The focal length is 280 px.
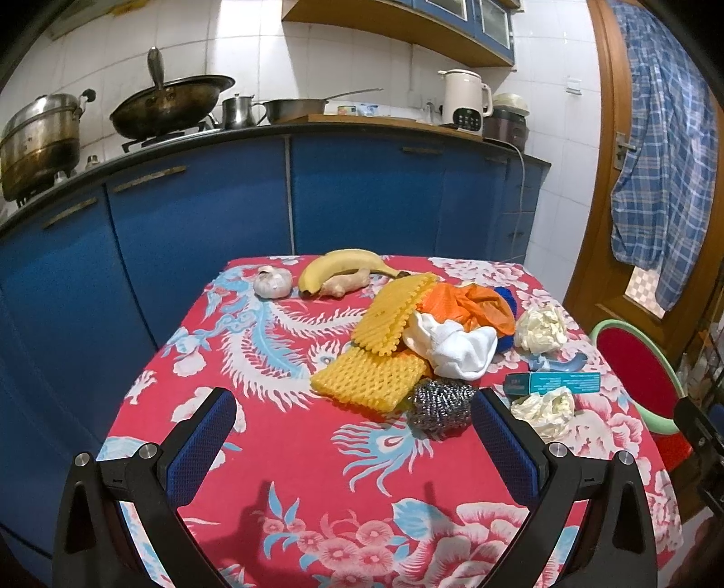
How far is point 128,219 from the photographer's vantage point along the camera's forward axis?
15.13 inches

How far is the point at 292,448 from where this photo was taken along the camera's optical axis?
0.190 metres

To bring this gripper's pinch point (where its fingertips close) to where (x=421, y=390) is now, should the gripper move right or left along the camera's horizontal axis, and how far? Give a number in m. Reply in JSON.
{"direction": "right", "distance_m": 0.049}

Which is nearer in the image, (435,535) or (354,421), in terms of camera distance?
(435,535)

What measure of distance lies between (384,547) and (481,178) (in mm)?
1014

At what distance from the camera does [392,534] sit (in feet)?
0.441

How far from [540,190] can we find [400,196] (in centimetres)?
95.2

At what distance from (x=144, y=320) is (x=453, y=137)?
3.111 feet

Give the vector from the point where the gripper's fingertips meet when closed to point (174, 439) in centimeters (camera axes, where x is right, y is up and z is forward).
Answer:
(-5.7, -0.6, -6.3)

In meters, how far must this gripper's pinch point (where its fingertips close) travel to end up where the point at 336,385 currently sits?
0.095

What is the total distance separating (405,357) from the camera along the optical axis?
230 millimetres

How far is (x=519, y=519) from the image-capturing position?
129 millimetres

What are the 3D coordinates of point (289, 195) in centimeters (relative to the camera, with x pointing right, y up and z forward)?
(-14.2, 24.6, 55.5)

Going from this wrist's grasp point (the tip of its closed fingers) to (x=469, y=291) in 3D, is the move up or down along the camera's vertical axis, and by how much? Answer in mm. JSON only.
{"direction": "up", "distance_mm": 54}

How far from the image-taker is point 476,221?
91.8 cm

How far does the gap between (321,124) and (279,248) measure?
292mm

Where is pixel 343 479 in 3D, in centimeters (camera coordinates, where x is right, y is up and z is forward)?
(-0.8, -11.9, 17.0)

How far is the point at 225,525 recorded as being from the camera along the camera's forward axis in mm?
129

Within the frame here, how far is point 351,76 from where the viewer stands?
869mm

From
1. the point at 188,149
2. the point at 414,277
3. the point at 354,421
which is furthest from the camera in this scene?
the point at 188,149

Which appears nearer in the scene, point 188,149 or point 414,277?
point 414,277

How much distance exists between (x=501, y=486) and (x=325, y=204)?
612 millimetres

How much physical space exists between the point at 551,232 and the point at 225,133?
4.702 feet

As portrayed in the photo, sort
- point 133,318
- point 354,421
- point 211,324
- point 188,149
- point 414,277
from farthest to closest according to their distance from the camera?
1. point 133,318
2. point 188,149
3. point 211,324
4. point 414,277
5. point 354,421

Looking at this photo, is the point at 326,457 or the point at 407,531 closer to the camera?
the point at 407,531

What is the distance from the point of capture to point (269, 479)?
16.5cm

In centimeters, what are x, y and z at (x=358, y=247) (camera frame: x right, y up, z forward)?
(0.7, 16.2, 71.5)
